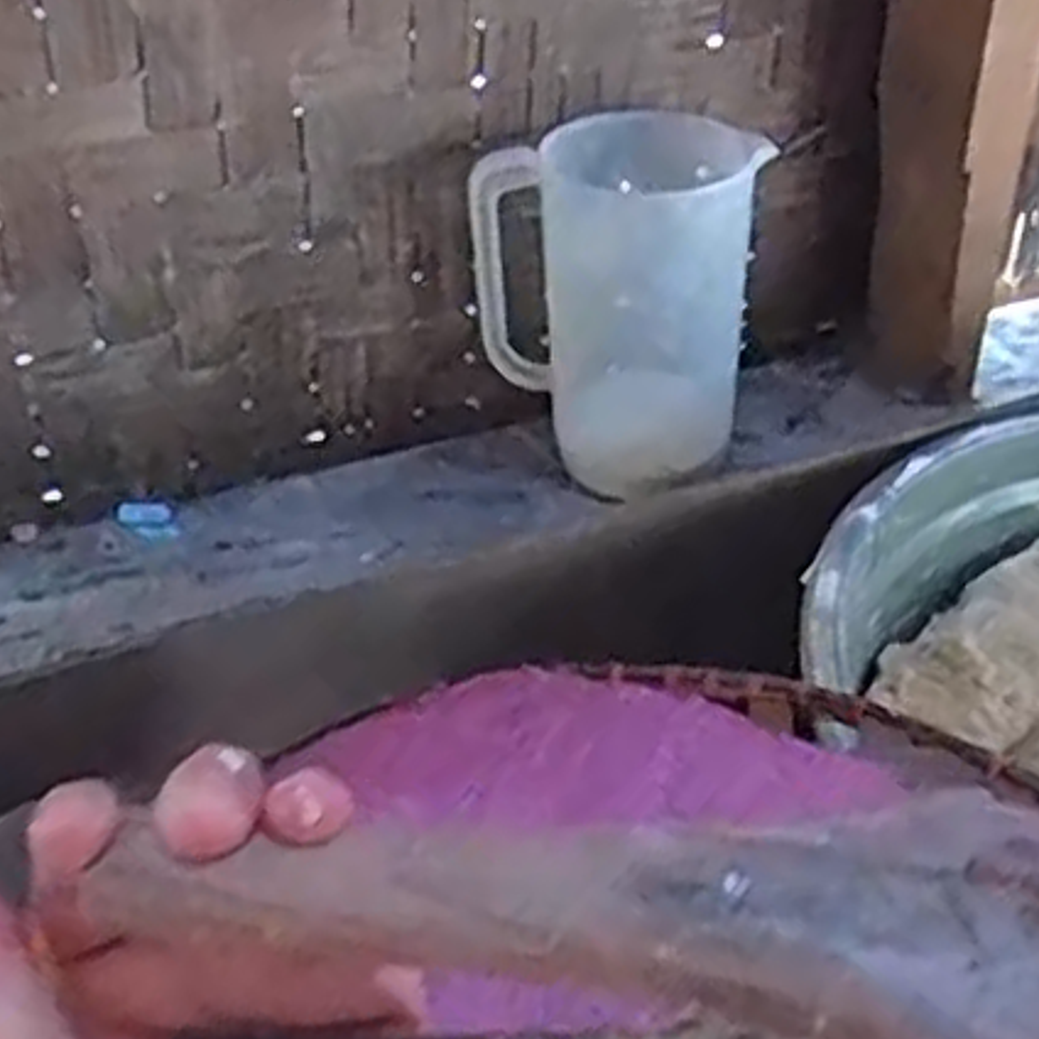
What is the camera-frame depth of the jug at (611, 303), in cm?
80.3
